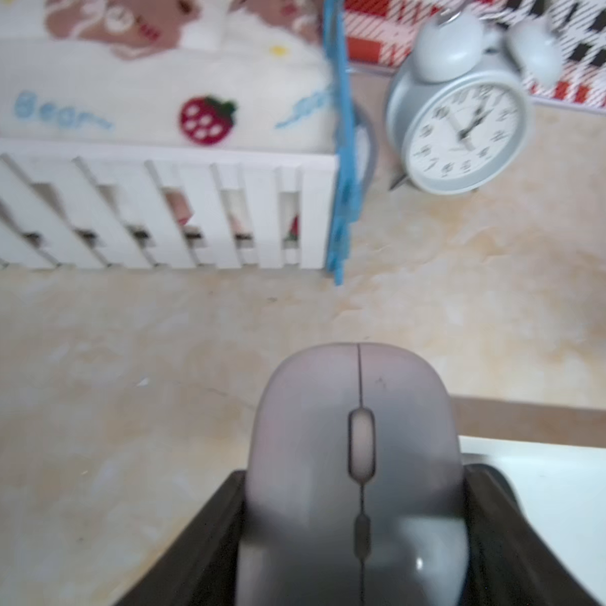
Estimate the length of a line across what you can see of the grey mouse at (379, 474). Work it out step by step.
True size ≈ 5.4 cm
Edge pixels: (246, 474), (462, 474)
Apparent size = 462 - 246 = 216 px
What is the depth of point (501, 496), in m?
0.082
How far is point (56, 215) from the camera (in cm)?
19.3
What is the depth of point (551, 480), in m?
0.247
